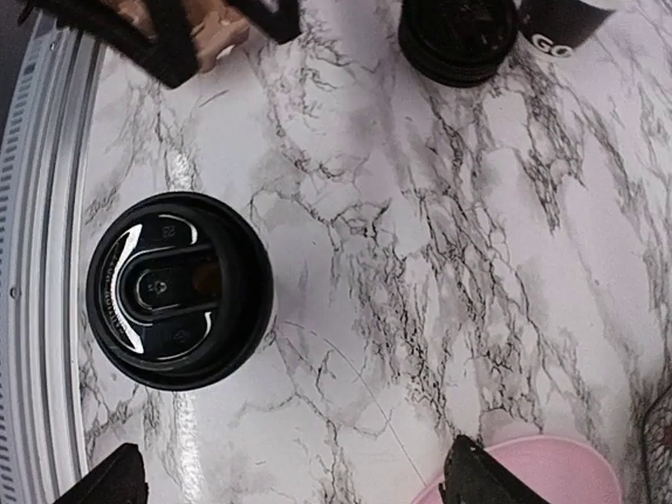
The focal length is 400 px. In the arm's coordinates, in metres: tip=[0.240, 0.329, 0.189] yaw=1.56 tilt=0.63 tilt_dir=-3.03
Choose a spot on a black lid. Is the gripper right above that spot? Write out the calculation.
Black lid: at (179, 290)
Going straight down, the gripper lands at: (316, 380)
Error right in the picture ~ -0.052 m
Error up in the picture ~ 0.050 m
Picture right, in the arm's axes = (cos(yaw), sin(yaw)) = (cos(1.56), sin(1.56)) = (0.011, 1.000)
Picture up, in the arm's axes = (-sin(yaw), cos(yaw)) = (-1.000, 0.011)
Move = error right * picture right + error up * picture up = -0.052 * (0.011, 1.000) + 0.050 * (-1.000, 0.011) = (-0.051, -0.051) m
Goal = tip + move = (0.240, 0.329) + (-0.051, -0.051) = (0.189, 0.278) m
Distance to move = sqrt((-0.051)**2 + (-0.051)**2) = 0.072 m
Lined up (within 0.02 m)? 0.072 >= 0.02, so no
